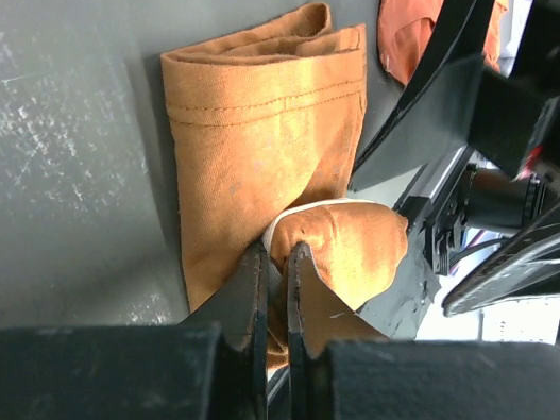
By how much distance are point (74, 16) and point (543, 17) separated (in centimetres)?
18.6

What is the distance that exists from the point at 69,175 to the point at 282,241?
2.60 inches

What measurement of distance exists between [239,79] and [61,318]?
79mm

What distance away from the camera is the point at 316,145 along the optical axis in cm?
14.7

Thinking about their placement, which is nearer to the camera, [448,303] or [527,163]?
[448,303]

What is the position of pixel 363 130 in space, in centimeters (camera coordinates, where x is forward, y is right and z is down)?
(23.6, 4.8, -4.6)

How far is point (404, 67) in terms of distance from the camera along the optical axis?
0.257 metres

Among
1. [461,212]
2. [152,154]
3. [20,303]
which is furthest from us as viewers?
[461,212]

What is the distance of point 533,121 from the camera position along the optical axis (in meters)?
0.191

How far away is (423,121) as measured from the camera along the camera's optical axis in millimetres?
213

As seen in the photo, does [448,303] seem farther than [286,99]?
Yes

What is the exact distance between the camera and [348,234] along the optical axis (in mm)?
158

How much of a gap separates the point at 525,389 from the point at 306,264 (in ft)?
0.293

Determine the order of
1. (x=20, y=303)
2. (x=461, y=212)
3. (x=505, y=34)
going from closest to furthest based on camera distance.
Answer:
(x=20, y=303), (x=461, y=212), (x=505, y=34)

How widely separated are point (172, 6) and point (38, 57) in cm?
4.3

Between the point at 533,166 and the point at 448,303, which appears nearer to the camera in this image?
the point at 448,303

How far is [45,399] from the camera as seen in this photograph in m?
0.031

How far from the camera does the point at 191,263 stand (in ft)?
0.438

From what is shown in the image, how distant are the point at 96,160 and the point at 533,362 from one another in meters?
0.105

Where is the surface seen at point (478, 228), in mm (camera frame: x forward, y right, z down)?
(411, 197, 18)

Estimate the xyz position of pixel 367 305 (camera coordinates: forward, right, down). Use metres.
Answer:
(0.284, 0.059, 0.065)

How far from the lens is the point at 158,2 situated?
114mm

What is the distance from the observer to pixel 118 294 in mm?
122
